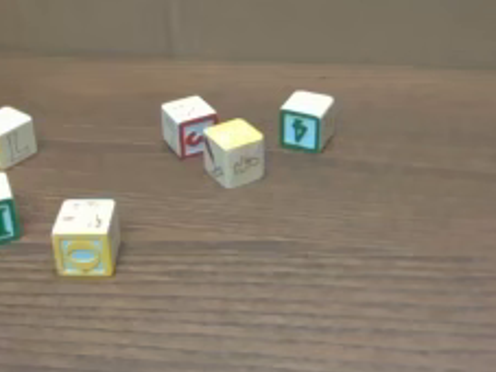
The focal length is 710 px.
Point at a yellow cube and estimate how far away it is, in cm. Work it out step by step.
Location: (234, 145)
Edge pixels: (232, 121), (237, 187)
Apparent size = sqrt((237 - 232)**2 + (187 - 121)**2) = 66 px
Physical size ~ 4.2 cm
Depth = focal length * physical size / apparent size = 710 * 4.2 / 66 = 45.2 cm
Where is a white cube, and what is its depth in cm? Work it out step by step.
Location: (7, 125)
Edge pixels: (0, 110), (17, 162)
Apparent size = sqrt((17 - 0)**2 + (162 - 110)**2) = 55 px
Physical size ~ 3.8 cm
Depth = focal length * physical size / apparent size = 710 * 3.8 / 55 = 49.1 cm
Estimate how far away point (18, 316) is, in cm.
36.0
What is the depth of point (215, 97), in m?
0.573
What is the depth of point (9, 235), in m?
0.415
